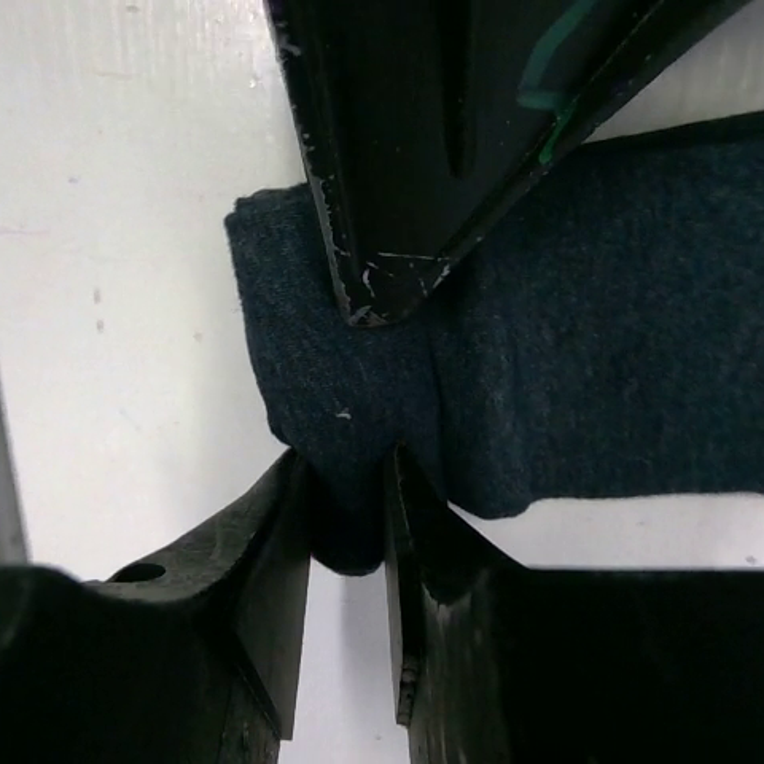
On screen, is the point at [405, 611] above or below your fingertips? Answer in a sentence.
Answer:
In the picture, the point at [405, 611] is below the fingertips.
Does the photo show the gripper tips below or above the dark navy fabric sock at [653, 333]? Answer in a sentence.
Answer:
In the photo, the gripper tips are below the dark navy fabric sock at [653, 333].
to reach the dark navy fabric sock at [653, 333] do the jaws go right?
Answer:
yes
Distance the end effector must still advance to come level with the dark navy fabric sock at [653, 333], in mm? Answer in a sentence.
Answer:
The gripper's remaining advance to be level with the dark navy fabric sock at [653, 333] is 15 millimeters.
